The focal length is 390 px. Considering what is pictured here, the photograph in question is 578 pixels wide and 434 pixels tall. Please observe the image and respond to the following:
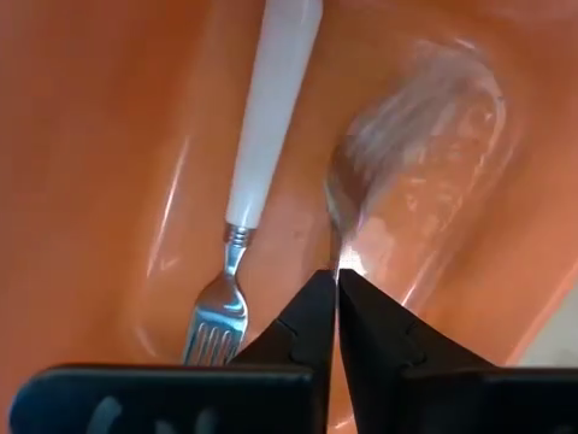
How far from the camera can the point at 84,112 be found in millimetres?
105

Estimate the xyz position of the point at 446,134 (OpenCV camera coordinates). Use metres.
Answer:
(0.056, -0.029, 0.136)

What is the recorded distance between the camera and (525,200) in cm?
13.9

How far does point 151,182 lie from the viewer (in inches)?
5.77

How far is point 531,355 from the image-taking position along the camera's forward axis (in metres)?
0.157

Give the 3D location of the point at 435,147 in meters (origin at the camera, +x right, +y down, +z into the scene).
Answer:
(0.053, -0.025, 0.138)

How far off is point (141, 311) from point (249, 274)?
0.163ft

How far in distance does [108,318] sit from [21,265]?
0.060 metres

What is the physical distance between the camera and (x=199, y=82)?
0.456 feet

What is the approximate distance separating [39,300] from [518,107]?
16.5cm

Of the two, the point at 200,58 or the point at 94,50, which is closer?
the point at 94,50

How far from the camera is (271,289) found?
0.525 ft

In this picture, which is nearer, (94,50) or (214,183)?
(94,50)

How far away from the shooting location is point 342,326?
93mm

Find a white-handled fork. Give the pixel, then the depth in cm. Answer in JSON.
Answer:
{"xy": [257, 181], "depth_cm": 14.2}

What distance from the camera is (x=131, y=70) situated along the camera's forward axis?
0.115 m

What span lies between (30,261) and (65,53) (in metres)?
0.055

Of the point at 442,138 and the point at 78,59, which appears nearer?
the point at 78,59
